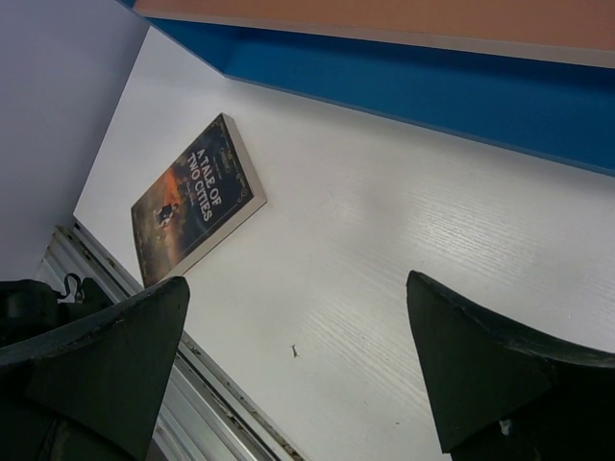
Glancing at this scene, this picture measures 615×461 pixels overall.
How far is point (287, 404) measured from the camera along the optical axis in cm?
36.1

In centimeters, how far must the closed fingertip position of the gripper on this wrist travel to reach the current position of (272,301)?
25.4

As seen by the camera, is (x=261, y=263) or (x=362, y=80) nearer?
(x=362, y=80)

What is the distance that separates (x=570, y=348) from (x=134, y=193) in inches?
24.35

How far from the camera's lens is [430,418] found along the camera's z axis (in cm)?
28.7

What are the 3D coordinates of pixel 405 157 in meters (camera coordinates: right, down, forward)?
(0.087, -0.069, 0.342)

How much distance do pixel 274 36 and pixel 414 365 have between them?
402mm

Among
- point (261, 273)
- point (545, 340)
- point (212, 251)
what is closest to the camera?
point (545, 340)

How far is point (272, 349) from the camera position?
1.259 feet

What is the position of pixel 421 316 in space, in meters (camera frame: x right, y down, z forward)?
(0.038, 0.028, 0.129)

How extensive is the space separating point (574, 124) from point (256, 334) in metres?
0.33

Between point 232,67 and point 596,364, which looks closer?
point 596,364

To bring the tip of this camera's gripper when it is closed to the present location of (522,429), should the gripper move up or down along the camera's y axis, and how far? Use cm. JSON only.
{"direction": "down", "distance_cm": 1.7}

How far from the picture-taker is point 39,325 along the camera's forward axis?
458mm

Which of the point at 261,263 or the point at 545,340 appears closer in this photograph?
the point at 545,340

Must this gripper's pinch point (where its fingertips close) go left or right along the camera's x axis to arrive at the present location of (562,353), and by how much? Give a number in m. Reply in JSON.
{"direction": "right", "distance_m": 0.052}

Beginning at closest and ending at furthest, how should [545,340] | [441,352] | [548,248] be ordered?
[545,340] → [441,352] → [548,248]

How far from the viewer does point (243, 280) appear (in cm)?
42.5

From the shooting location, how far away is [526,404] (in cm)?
6.7

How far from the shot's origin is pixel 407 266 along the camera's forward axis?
12.62 inches

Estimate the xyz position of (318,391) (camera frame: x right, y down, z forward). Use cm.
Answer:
(0.9, 14.4, 34.5)

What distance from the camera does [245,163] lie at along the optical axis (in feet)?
1.45

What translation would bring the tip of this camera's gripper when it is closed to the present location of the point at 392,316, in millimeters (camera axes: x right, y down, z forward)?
(76, 51, 171)

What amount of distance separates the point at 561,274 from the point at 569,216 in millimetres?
41

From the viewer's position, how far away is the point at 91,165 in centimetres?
73.6

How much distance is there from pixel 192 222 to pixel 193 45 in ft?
0.71

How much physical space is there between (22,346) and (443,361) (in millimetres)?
105
